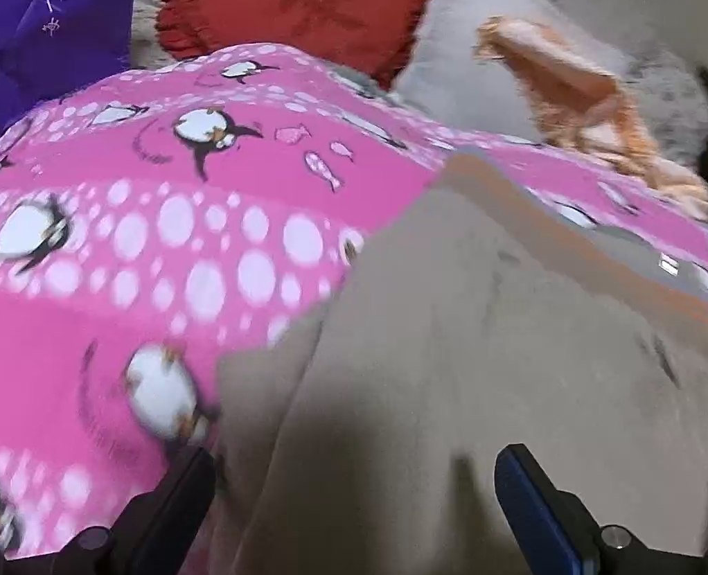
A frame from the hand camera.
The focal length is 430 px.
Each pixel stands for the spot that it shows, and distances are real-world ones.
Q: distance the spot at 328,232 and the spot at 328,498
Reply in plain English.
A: It's about 0.122 m.
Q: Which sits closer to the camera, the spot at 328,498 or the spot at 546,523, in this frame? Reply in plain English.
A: Pretty sure it's the spot at 546,523.
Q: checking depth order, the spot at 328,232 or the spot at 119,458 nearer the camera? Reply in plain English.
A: It looks like the spot at 119,458 is nearer.
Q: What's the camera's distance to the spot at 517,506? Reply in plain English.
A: The depth is 0.089 m.
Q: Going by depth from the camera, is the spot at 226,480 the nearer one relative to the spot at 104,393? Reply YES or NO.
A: YES.
